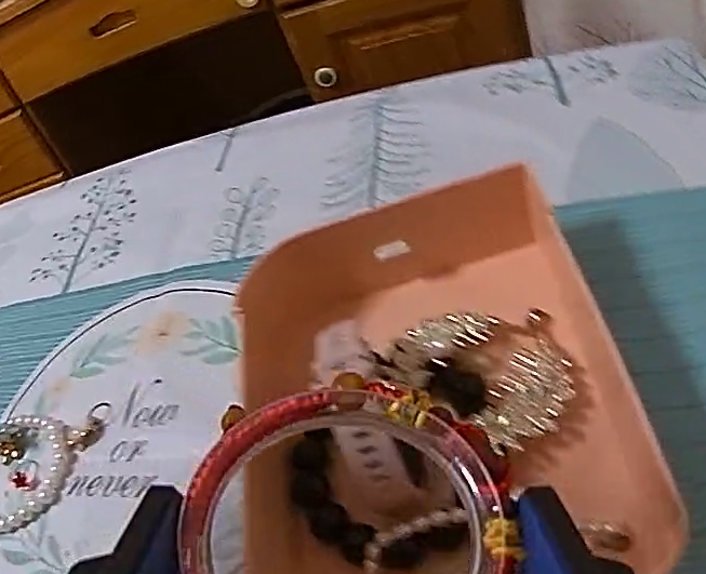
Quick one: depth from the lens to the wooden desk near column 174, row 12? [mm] About 921 mm
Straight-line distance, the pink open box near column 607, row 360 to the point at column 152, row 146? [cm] About 135.2 cm
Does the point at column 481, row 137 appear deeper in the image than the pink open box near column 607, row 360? Yes
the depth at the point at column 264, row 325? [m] About 0.272 m
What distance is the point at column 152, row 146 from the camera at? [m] About 1.403 m
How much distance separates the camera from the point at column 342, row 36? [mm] About 944 mm
